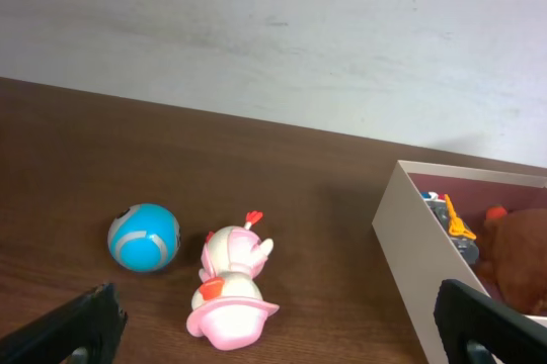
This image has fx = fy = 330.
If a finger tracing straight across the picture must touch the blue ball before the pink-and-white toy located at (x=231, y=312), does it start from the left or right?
left

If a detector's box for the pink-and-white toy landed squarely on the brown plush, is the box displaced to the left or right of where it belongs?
right

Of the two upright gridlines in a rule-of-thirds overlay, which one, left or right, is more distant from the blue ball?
right

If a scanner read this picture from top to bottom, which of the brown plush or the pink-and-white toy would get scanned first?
the brown plush

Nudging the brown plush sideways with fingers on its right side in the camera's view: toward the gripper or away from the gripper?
toward the gripper

